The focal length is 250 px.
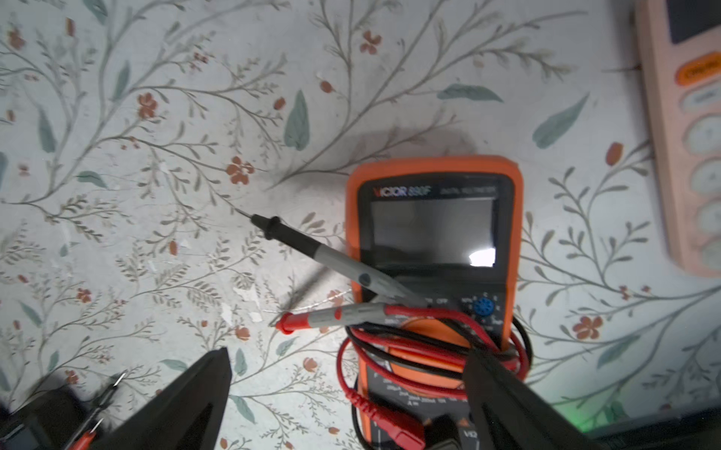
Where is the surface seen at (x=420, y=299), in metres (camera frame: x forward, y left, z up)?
(0.123, -0.034, -0.036)

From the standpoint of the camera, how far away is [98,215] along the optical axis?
0.668 ft

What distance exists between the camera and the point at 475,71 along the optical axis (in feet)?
0.47

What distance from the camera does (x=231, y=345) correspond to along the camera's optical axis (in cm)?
20.7

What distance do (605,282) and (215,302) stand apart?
267 mm

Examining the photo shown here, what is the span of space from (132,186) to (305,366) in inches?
7.35

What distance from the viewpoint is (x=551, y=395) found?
0.561ft

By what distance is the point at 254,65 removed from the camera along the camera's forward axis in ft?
0.54

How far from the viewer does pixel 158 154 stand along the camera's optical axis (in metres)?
0.19

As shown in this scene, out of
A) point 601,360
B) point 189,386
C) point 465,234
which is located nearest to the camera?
point 189,386

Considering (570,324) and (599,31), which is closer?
(599,31)

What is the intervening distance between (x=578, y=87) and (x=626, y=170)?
51 mm

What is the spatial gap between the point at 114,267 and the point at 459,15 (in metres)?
0.30

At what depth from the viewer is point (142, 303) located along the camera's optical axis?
21.3cm

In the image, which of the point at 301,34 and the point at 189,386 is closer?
the point at 189,386

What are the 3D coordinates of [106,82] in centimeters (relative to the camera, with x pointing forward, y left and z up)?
(18.1, 17.4, 9.3)

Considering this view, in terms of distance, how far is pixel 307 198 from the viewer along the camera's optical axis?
17.4cm
